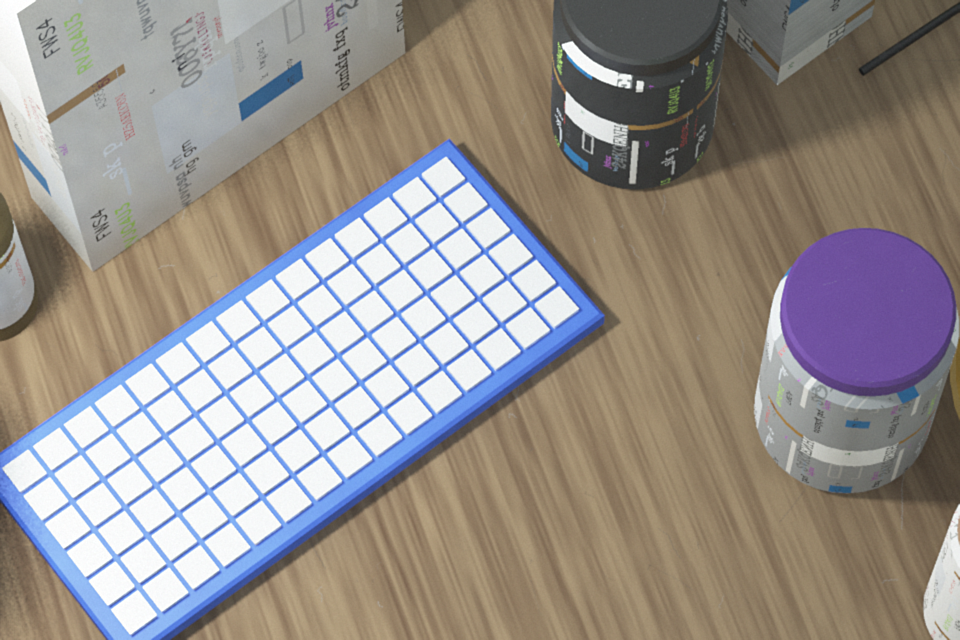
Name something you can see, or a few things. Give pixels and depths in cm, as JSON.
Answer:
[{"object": "keyboard", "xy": [291, 399], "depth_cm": 157.5}]

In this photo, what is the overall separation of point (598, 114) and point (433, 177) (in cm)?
10.6

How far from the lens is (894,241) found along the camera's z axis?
1.474 meters

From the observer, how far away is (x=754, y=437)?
158.2 cm

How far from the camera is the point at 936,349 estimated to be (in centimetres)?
145.1

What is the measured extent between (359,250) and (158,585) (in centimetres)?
20.6

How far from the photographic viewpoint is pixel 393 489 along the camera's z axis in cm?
157.3

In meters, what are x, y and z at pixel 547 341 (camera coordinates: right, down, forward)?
(0.034, 0.011, 1.590)

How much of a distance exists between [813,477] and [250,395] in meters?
0.287

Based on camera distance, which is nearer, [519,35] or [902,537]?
[902,537]

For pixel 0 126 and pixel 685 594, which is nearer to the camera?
pixel 685 594

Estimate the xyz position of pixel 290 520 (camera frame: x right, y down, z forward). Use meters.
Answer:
(-0.095, 0.100, 1.552)

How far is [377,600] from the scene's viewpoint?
1.549 meters

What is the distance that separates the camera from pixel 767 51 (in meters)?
1.646

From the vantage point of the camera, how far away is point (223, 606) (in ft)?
5.082

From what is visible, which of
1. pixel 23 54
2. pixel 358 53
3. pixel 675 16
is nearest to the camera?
pixel 23 54

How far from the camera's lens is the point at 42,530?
5.090ft

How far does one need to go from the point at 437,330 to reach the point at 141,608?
0.209 metres
